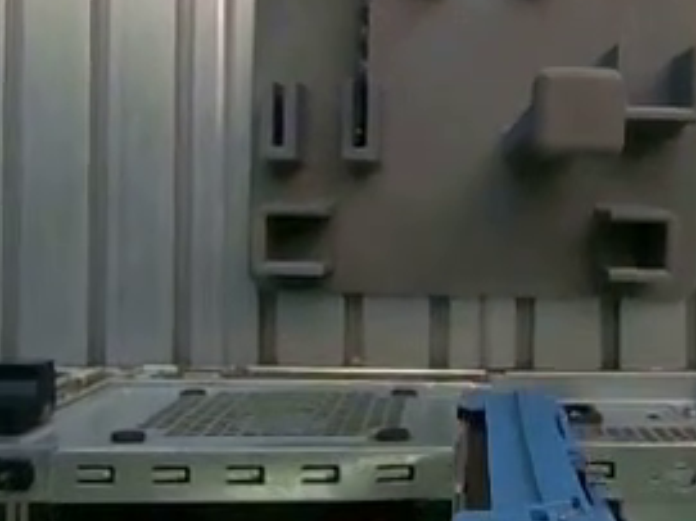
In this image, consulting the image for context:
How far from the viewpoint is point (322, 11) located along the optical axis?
0.46m

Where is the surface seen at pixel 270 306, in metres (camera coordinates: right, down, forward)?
(-0.034, 0.021, 0.477)

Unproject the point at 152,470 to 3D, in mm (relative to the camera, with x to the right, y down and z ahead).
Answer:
(-56, 61, 309)

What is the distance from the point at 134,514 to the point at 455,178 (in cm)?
21.1

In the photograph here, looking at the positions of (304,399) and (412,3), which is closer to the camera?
(304,399)

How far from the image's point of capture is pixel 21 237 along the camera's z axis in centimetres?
48.7

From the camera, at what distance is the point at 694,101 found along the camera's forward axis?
41.6 centimetres

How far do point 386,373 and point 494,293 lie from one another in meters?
0.06

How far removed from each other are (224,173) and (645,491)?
255 mm

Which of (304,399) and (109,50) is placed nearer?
(304,399)

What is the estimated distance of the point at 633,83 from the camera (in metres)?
0.45

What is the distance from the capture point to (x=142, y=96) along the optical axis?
1.577 feet

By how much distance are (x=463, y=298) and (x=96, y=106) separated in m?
0.19

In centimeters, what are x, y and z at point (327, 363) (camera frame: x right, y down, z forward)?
(-0.8, 4.7, 47.6)

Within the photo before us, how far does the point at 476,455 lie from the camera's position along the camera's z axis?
0.21 meters

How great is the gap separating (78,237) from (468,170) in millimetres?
182

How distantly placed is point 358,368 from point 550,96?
0.634 feet

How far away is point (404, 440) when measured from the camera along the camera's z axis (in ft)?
1.03

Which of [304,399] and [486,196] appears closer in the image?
[304,399]

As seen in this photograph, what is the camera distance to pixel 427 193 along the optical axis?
46.0cm

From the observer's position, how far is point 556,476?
18.4 cm
